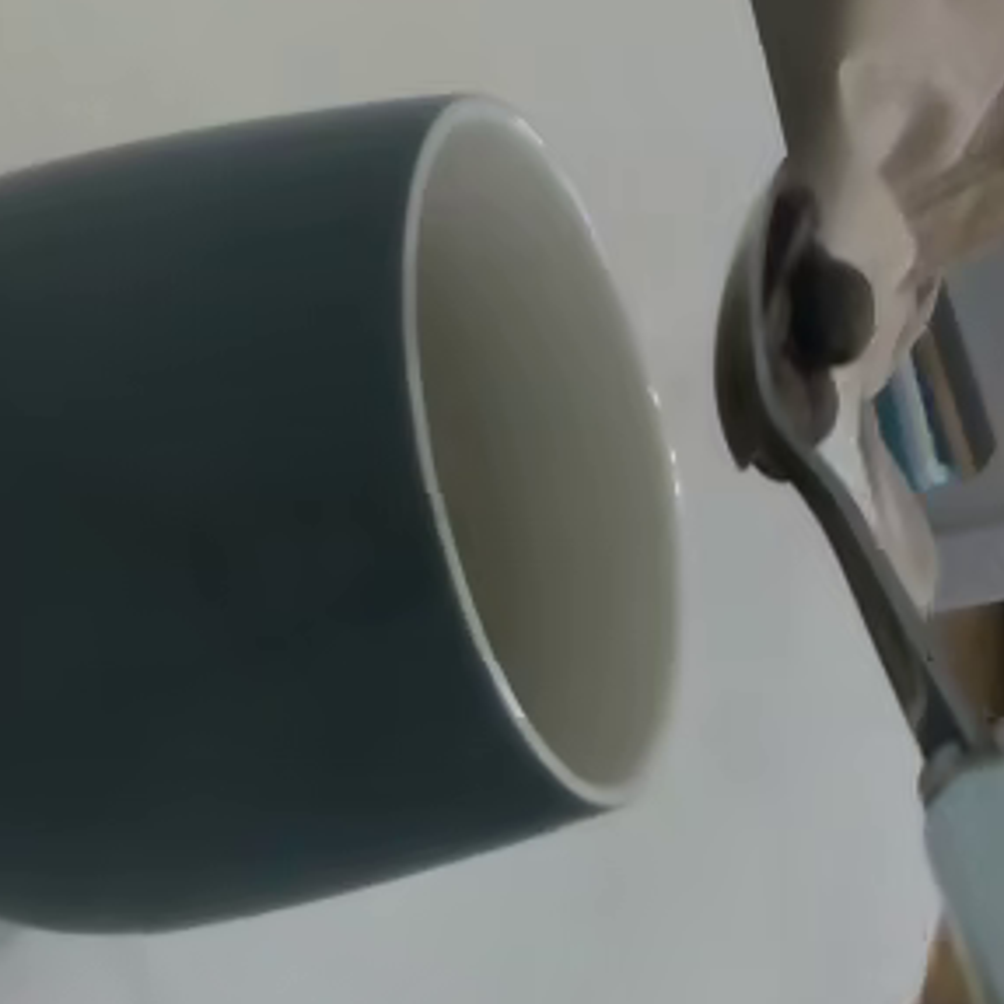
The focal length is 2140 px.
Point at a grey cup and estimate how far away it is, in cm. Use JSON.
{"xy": [152, 522], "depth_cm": 21.1}
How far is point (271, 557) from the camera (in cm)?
20.5
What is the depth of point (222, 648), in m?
0.21
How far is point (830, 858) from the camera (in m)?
0.65
